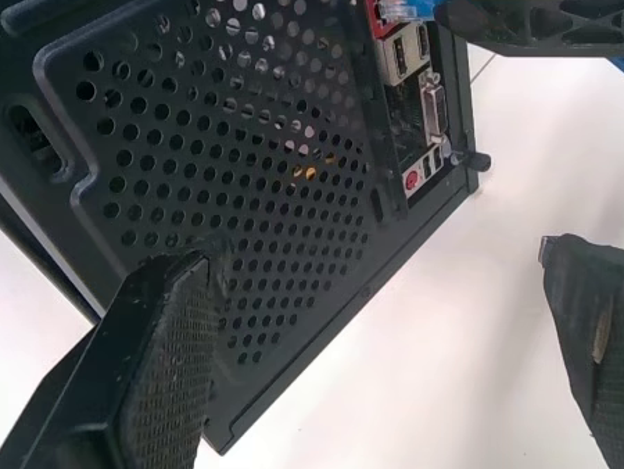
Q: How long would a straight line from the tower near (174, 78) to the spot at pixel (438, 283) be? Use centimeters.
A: 16.6
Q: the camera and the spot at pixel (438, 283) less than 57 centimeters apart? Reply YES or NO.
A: YES
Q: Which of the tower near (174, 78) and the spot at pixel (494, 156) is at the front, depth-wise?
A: tower near (174, 78)
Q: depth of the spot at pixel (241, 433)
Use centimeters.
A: 23.5
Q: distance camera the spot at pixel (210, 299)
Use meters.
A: 0.095
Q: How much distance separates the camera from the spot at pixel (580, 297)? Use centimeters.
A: 8.4
